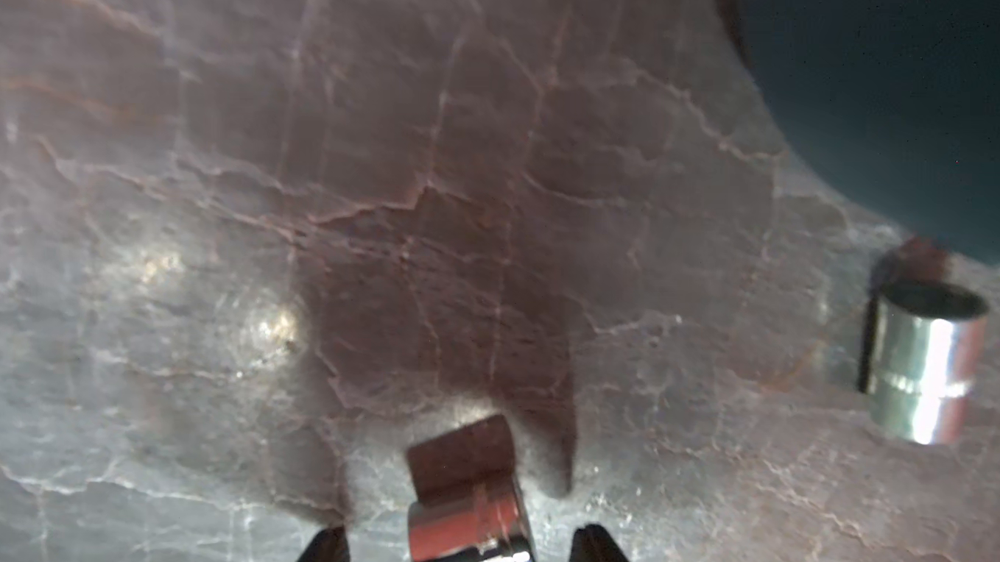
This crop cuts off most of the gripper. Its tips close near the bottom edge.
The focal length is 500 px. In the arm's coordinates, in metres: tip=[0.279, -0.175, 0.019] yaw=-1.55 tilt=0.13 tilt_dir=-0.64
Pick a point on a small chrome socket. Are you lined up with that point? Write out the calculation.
Small chrome socket: pixel (470, 524)
Spot straight below the gripper: (459, 551)
Gap right in the picture ≈ 0.002 m
Gap up in the picture ≈ 0.008 m
Picture right, in the arm's axes = (cos(yaw), sin(yaw)) = (cos(-1.55), sin(-1.55)) = (0.021, -1.000)
Picture up, in the arm's axes = (-sin(yaw), cos(yaw)) = (1.000, 0.021)
Move = gap right × picture right + gap up × picture up = 0.002 × (0.021, -1.000) + 0.008 × (1.000, 0.021) = (0.008, -0.002) m
Goal = tip + move = (0.279, -0.175) + (0.008, -0.002) = (0.287, -0.177) m
Distance to move = √(0.008² + (-0.002)²) = 0.008 m
Lined up (within 0.02 m)? 0.008 < 0.02, so yes
